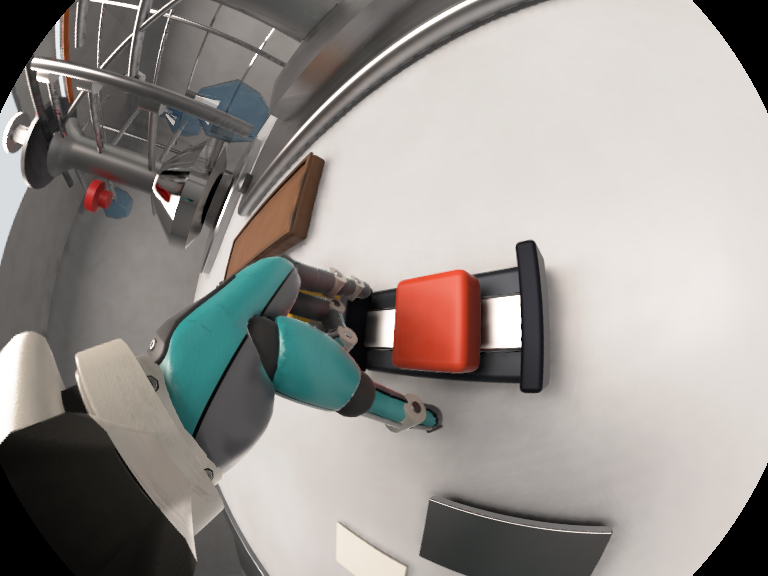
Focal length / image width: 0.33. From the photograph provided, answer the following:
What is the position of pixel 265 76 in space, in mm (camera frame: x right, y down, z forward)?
(-1727, -3082, 2509)

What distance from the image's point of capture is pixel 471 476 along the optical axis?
0.300 ft

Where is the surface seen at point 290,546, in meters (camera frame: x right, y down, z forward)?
(-0.108, 0.299, 0.170)

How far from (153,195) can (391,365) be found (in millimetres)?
1550

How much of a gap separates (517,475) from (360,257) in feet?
0.558

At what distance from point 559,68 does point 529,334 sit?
0.588ft

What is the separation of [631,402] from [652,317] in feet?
0.108

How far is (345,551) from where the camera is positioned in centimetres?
11.9

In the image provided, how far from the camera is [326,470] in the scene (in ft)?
0.525

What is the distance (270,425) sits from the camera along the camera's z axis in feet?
0.792

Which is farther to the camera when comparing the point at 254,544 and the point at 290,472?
the point at 254,544

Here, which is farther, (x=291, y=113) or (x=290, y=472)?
(x=291, y=113)

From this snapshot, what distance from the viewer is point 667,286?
53mm

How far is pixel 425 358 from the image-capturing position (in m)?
0.094

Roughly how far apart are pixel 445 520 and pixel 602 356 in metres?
0.098

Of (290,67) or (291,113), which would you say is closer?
(290,67)

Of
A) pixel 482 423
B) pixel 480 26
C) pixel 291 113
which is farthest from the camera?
pixel 291 113

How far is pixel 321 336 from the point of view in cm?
6.2

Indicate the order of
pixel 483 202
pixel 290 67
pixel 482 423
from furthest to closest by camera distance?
1. pixel 290 67
2. pixel 483 202
3. pixel 482 423

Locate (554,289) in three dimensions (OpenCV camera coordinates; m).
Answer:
(0.072, 0.001, 0.090)

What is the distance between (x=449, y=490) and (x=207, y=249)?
1.316 m

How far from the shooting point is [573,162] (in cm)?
9.0

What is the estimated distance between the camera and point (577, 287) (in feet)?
0.273
